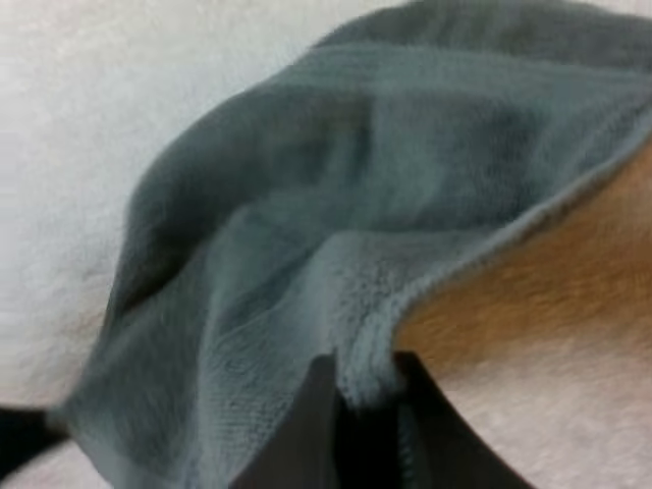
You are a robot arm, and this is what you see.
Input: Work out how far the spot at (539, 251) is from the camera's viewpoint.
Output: Approximately 29.3 centimeters
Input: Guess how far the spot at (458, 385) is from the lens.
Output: Approximately 30.2 centimeters
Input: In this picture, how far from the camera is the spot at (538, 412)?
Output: Approximately 28.7 centimeters
